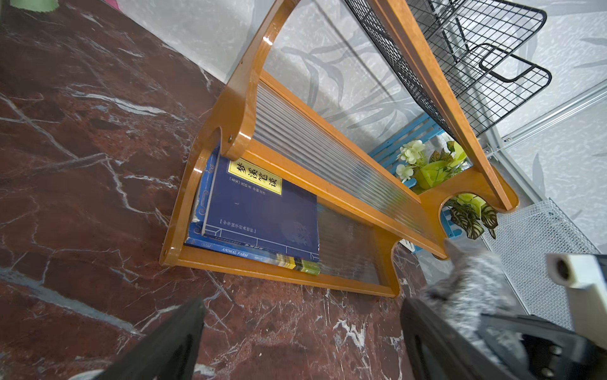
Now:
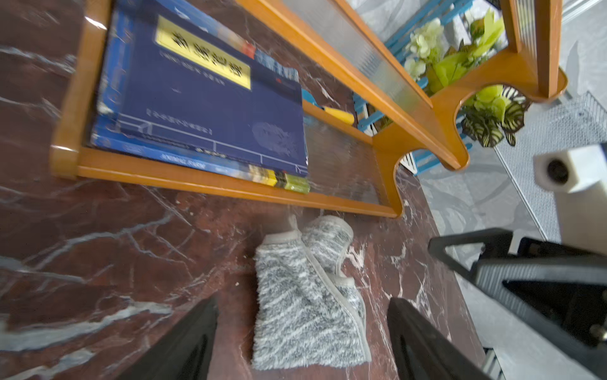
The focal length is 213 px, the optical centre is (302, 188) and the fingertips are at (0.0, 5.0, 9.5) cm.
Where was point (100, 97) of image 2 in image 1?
[194, 212]
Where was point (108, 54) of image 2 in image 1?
[200, 183]
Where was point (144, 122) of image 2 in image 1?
[218, 228]
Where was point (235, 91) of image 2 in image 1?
[272, 198]
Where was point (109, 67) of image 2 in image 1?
[200, 191]
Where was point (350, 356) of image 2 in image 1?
out of view
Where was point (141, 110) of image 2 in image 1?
[217, 221]
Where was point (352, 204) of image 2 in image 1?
[354, 284]
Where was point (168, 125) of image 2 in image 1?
[231, 229]
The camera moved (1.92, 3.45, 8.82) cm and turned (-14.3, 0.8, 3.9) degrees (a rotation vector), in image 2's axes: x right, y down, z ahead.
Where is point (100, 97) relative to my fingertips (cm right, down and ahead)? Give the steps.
Match in image 1: (194, 212)
Lens distortion: small
With the camera's turn undone = (194, 212) rotated by (14.3, -0.8, -3.9) degrees = (190, 166)
Parallax in x = 190 - 100 = 90 px
Pixels from centre = 190 - 302 = -112 px
Depth = (focal length · move right - pixels from centre · move ahead) / parallax = (213 · 1.92 - (-112) · 8.82) / 90 = (408.96 - (-987.84)) / 90 = 1396.8 / 90 = 15.5 cm
Right of the camera ≈ -14.7 cm
Down from the camera ≈ -6.3 cm
Offset = (right, down, depth) - fingertips = (-14.7, -6.3, 15.5) - (0.0, 5.0, 9.5) = (-14.7, -11.3, 6.0) cm
Between the fingers? no
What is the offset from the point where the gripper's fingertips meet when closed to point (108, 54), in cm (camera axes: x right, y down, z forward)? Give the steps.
Match in image 1: (200, 183)
Lens distortion: small
With the camera's turn undone = (200, 183) rotated by (14.3, -0.8, -3.9) degrees = (191, 136)
Parallax in x = 191 - 108 = 83 px
Pixels from centre = 191 - 302 = -111 px
Depth = (focal length · move right - pixels from centre · move ahead) / parallax = (213 · 1.92 - (-111) · 8.82) / 83 = (408.96 - (-979.02)) / 83 = 1387.98 / 83 = 16.7 cm
Right of the camera ≈ -15.2 cm
Down from the camera ≈ -9.9 cm
Offset = (right, down, depth) - fingertips = (-15.2, -9.9, 16.7) - (0.0, 5.0, 9.5) = (-15.2, -14.9, 7.2) cm
Between the fingers? no
